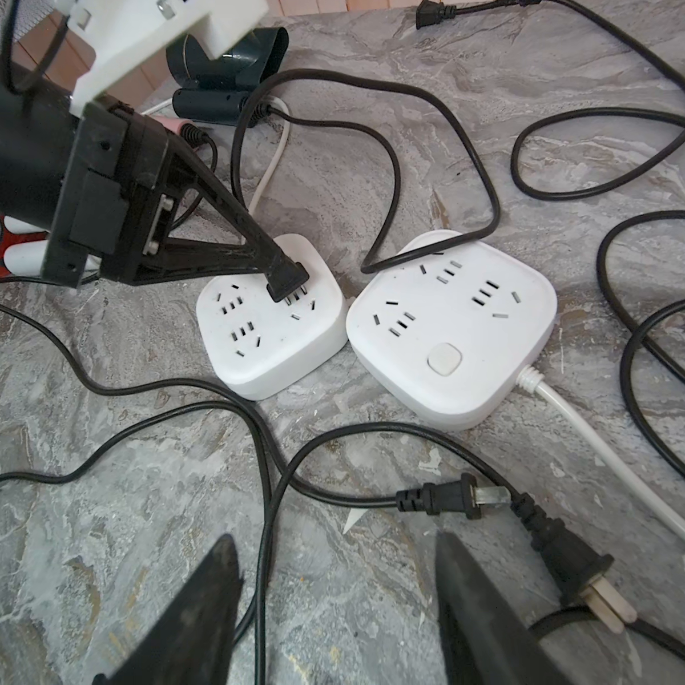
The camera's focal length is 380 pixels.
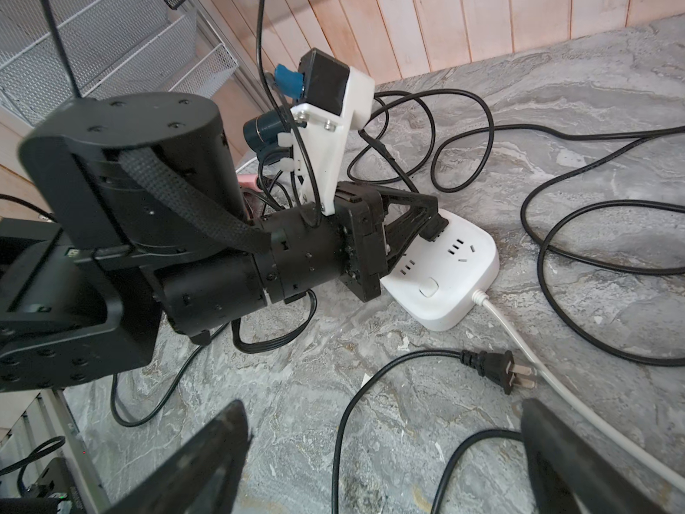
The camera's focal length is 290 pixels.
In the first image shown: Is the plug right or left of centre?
Right
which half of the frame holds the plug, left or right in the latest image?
Right
